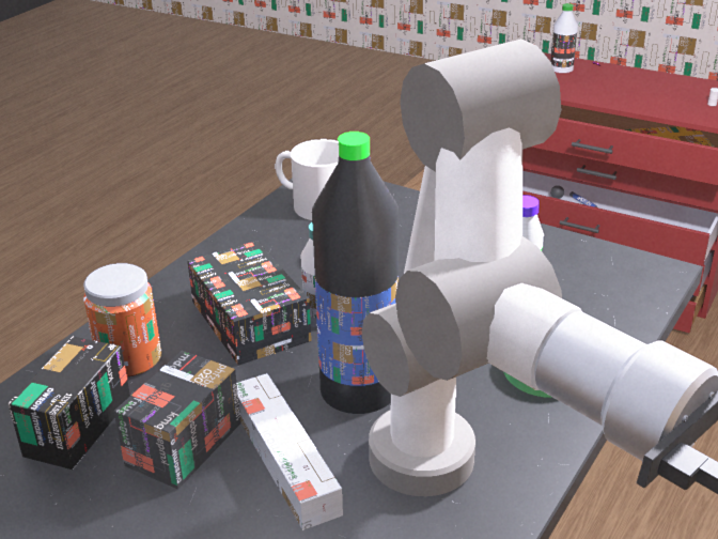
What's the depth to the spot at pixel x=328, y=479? 94.1 cm.
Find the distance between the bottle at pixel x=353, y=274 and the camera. 97.8 cm.
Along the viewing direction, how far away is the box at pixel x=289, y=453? 97.2 cm.
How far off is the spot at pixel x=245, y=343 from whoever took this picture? 114.1 cm.
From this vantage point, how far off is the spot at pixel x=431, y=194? 78.2 cm.
